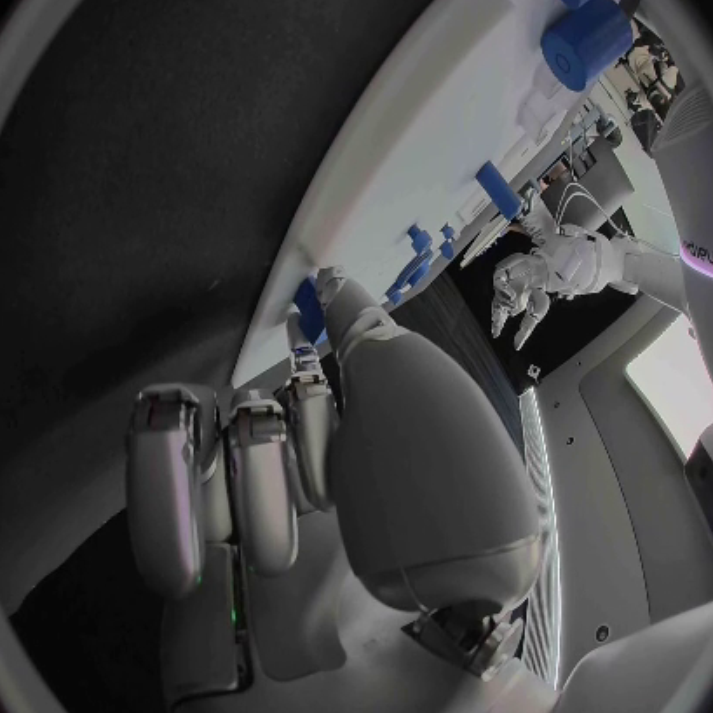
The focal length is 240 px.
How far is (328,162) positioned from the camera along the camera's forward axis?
7.5 cm

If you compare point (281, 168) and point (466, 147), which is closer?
point (281, 168)

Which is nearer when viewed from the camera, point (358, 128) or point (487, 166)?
point (358, 128)

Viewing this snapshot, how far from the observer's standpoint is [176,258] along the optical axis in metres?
0.062

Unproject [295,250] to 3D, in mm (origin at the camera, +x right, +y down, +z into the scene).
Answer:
(-27, -38, 99)

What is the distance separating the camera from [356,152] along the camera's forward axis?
0.230 ft

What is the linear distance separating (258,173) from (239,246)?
0.026m

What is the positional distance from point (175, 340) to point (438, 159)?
0.133 meters

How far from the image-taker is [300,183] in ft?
0.263

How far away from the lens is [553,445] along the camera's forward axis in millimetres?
1830

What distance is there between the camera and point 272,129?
0.055 metres

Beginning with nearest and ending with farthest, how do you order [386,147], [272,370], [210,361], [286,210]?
[386,147]
[286,210]
[210,361]
[272,370]

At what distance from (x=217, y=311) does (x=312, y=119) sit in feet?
0.250

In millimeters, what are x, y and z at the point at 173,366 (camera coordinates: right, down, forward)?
(-91, 3, 96)

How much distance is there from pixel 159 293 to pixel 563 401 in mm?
3156

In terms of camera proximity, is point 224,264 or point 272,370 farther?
point 272,370

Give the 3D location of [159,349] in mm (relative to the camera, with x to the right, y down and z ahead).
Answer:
(-85, -3, 81)

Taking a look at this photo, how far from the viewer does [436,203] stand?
0.462 ft

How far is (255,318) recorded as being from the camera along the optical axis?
123 mm

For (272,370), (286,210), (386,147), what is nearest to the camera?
(386,147)

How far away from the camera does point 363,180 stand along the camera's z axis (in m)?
0.073

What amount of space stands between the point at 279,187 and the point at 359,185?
2.9cm

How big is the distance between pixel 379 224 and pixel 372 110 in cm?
4.5
